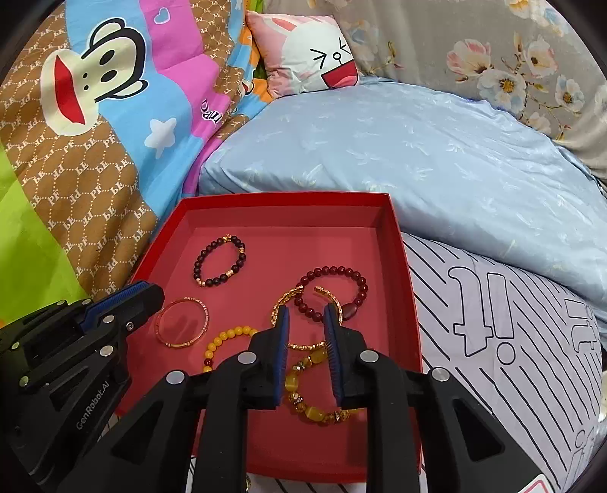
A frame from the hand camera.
Query: For this image, determine the depth of the spot at pixel (363, 126). In centimetres, please. Format: JSON
Result: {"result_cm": 37.9}
Query: How much distance separates the camera from the spot at pixel (364, 343) (centimetres)? Format: JSON
Result: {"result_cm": 9.0}
Query: Report the depth value at the spot at pixel (480, 134). In centimetres, please. Format: JSON
Result: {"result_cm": 40.0}
Query: I want to know how far the spot at pixel (363, 126) is from the spot at pixel (400, 73). In centimetres, please. Format: JSON
Result: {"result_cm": 60.3}
